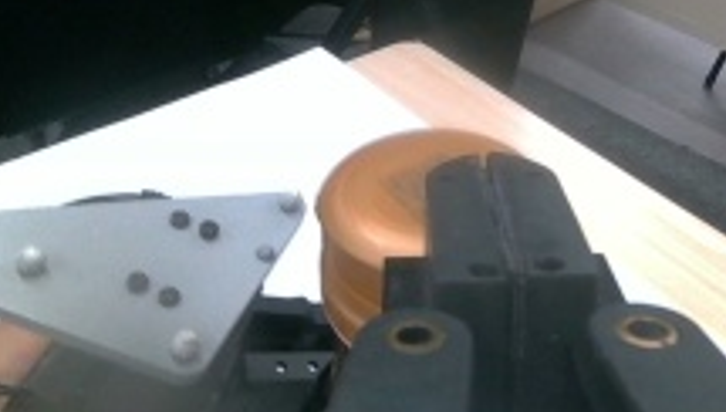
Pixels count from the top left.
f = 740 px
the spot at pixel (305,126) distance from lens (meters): 0.54
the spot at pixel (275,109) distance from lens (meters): 0.56
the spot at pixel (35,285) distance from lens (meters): 0.14
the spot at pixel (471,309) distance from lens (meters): 0.08
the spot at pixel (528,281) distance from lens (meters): 0.08
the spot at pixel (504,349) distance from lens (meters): 0.08
